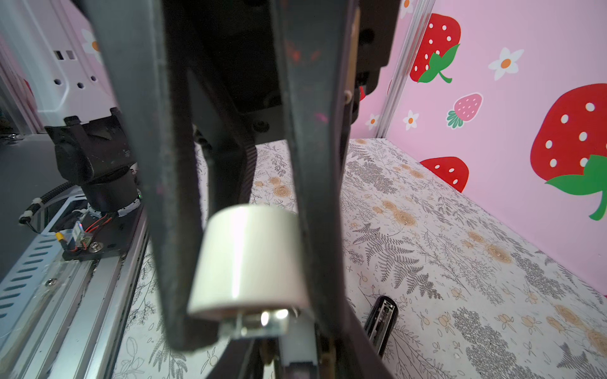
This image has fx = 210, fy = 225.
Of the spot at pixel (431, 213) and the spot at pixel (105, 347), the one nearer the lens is the spot at pixel (105, 347).
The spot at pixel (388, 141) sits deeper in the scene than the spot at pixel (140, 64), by 0.746 m.
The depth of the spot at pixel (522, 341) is 0.280 m.
